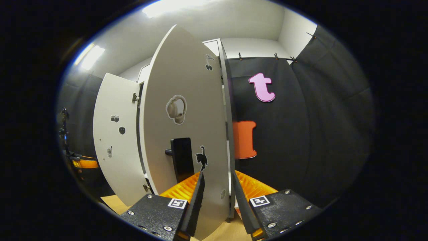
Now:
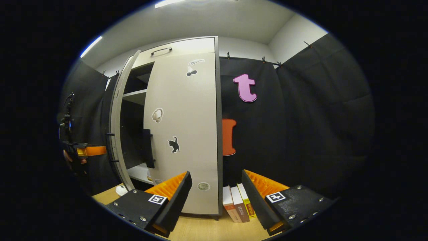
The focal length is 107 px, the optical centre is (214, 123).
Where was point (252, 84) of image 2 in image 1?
[269, 83]
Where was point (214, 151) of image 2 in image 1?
[226, 155]
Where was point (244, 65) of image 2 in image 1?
[258, 64]
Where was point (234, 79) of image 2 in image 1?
[249, 80]
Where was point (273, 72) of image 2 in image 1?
[288, 68]
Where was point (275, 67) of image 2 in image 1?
[289, 62]
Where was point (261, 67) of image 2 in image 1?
[275, 64]
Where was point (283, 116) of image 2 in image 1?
[304, 114]
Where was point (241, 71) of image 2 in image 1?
[256, 70]
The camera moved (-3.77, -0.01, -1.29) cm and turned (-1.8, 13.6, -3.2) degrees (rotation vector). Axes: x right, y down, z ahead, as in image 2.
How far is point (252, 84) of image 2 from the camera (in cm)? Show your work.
Same point in image 1: (269, 83)
Lens distortion: too large to triangulate
Depth ≈ 67.2 cm
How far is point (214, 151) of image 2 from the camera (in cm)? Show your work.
Same point in image 1: (226, 155)
Lens distortion: too large to triangulate
Depth ≈ 28.3 cm
